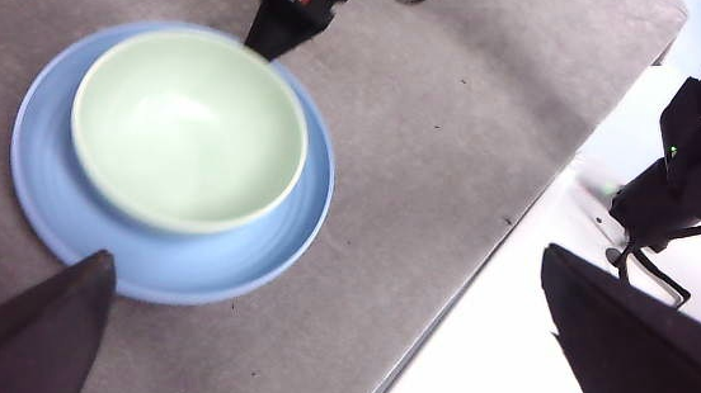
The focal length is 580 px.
### To keep the part of the blue plate at column 164, row 269 in the shot while discarding one half, left or right, which half goes?
Right.

### A person stands in front of the camera, facing it. Which of their hands, right or left, is farther from the blue plate at column 164, row 269?
Left.

### Hit the green bowl at column 189, row 129 sideways toward the nearest side edge of the frame. Which way is that, right or left?
Left.

